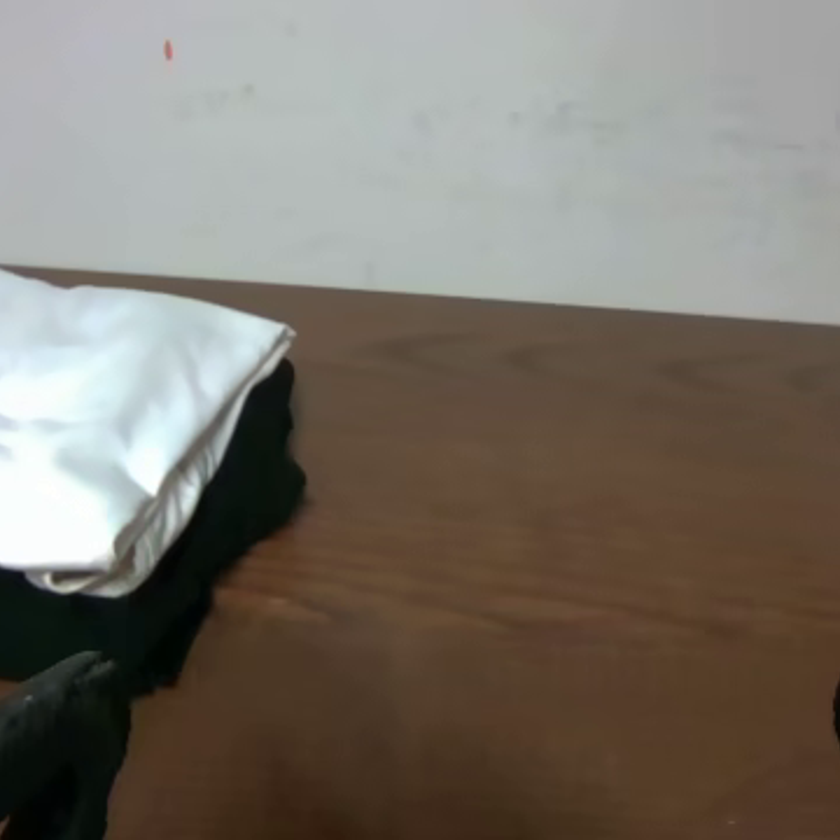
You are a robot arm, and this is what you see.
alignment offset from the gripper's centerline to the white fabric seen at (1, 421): left 0.178 m and down 0.049 m
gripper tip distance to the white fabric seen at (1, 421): 0.255 m
